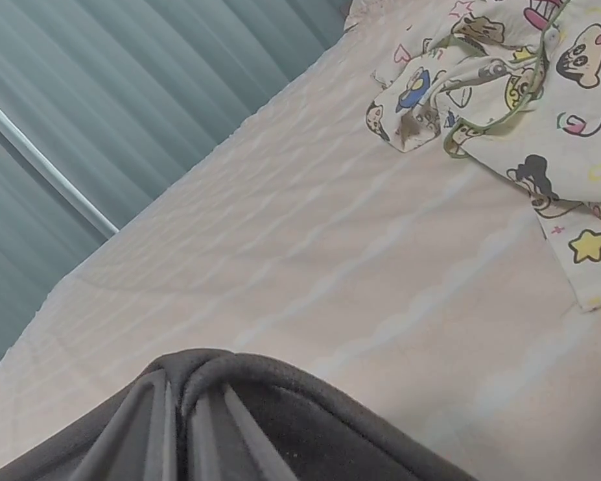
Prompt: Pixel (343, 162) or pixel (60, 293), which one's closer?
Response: Pixel (343, 162).

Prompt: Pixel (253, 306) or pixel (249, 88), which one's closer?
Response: Pixel (253, 306).

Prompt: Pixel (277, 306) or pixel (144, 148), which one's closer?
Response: Pixel (277, 306).

